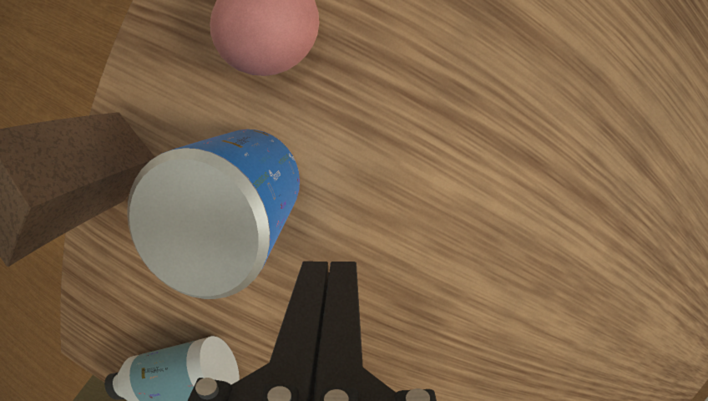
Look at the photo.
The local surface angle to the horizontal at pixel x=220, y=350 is 90°.
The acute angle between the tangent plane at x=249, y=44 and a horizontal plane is 36°.
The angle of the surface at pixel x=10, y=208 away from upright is 90°.
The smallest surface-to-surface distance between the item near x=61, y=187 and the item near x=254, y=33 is 0.099 m.
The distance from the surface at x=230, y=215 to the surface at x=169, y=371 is 0.200 m.
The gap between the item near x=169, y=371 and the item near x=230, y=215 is 0.104 m.
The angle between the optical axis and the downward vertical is 16°.
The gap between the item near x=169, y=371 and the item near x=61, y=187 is 0.132 m.
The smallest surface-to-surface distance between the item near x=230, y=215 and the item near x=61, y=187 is 0.044 m.
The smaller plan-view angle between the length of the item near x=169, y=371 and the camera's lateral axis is 22°.
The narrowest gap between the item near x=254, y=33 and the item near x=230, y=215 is 0.037 m.
